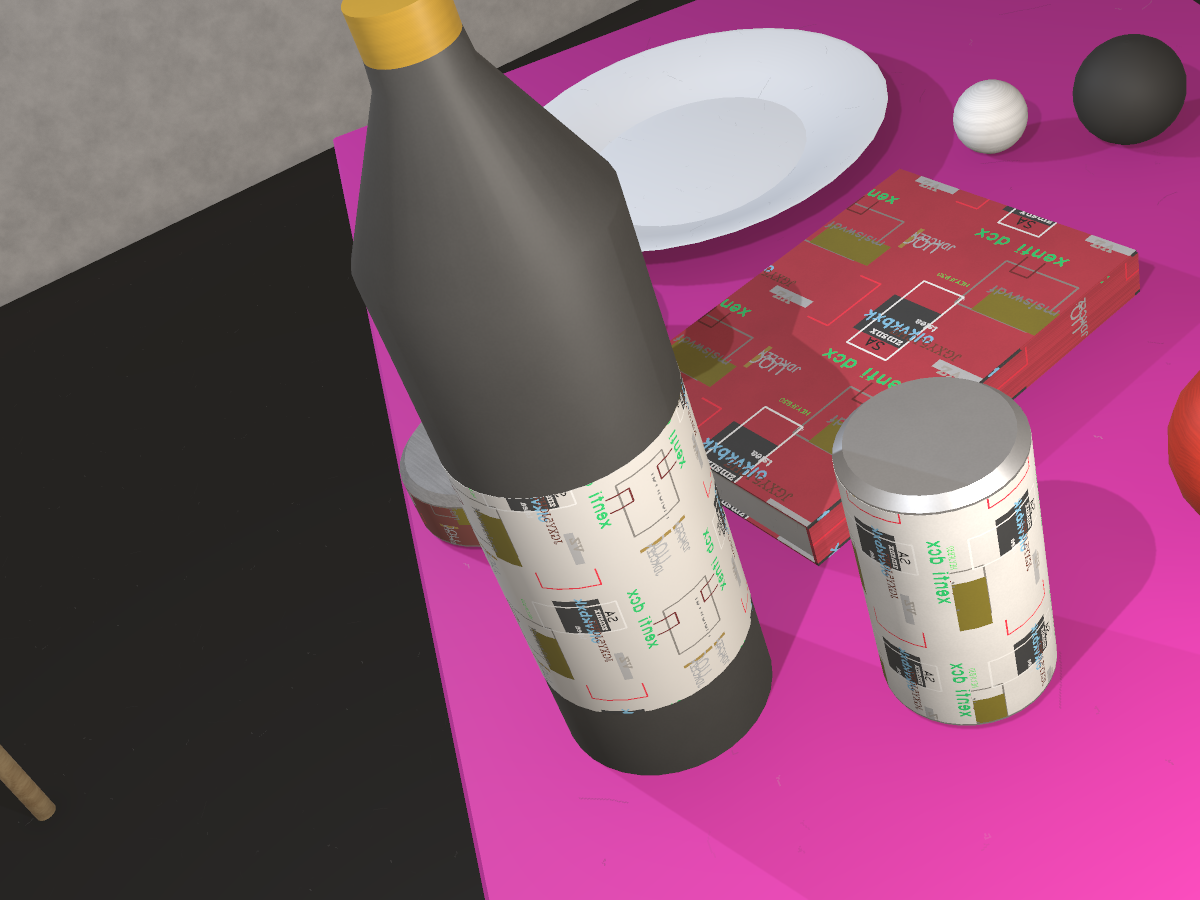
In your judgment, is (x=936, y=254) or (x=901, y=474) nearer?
(x=901, y=474)

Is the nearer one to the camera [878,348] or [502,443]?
[502,443]

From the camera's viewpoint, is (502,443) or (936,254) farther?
(936,254)

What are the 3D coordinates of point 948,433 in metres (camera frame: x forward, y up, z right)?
(0.490, 0.006, 0.116)

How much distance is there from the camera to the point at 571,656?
53.1cm

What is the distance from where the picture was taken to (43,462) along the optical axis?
2609mm

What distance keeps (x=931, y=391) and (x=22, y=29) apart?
2737 mm

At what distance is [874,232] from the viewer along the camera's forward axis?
2.467 feet

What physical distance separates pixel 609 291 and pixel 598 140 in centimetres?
51.9

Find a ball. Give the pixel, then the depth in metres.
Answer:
(1129, 89), 0.748 metres

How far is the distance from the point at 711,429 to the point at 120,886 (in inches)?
57.33

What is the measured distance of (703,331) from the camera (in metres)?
0.731

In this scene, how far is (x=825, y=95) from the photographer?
35.11 inches

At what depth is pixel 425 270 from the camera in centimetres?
42.3

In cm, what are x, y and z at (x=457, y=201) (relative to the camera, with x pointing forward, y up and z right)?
(41.6, 7.0, -4.0)

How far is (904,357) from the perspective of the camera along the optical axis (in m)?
0.675

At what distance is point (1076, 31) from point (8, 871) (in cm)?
168.6

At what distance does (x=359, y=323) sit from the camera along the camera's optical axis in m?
2.654
